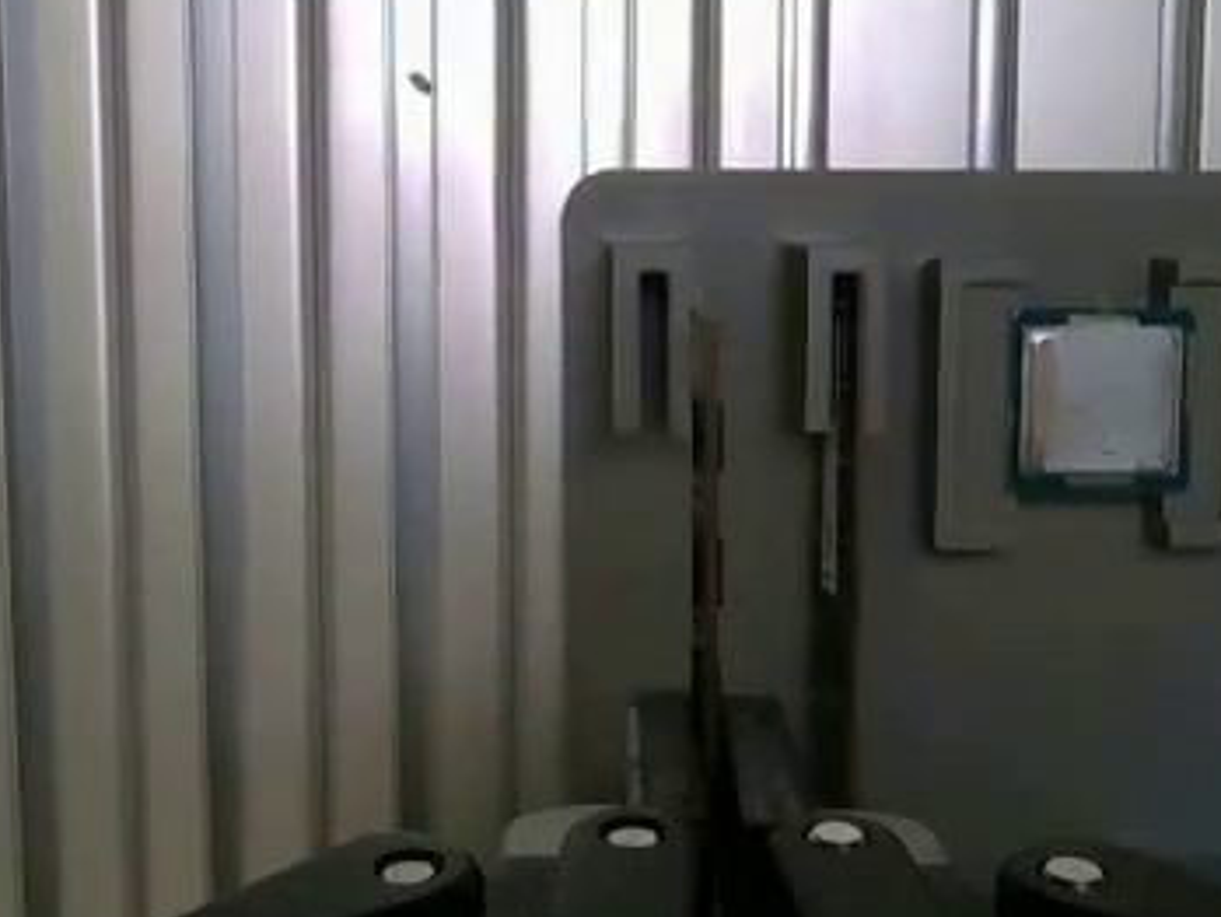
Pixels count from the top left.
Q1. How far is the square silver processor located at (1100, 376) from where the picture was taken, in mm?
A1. 268

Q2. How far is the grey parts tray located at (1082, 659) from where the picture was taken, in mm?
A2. 284

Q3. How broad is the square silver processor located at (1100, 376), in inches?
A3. 1.3

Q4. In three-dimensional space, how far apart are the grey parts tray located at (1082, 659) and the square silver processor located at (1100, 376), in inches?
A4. 2.4

